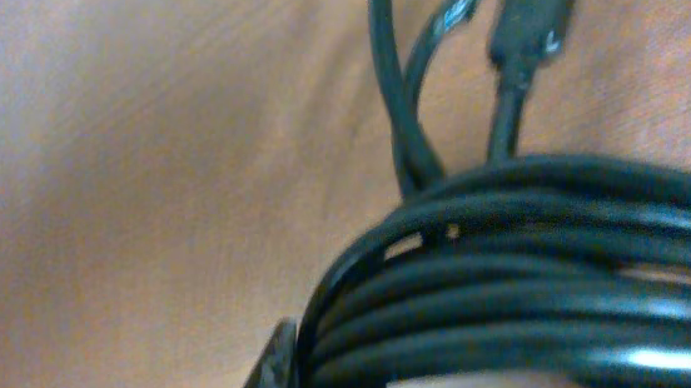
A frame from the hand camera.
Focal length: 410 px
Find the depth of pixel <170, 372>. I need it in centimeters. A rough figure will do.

About 21 cm.

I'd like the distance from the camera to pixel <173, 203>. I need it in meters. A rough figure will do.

About 0.21 m.

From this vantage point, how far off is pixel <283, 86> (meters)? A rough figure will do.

About 0.18 m.

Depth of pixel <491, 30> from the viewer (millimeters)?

About 142 mm.

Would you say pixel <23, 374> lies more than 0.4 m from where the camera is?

No.

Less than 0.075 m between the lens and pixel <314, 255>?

No.

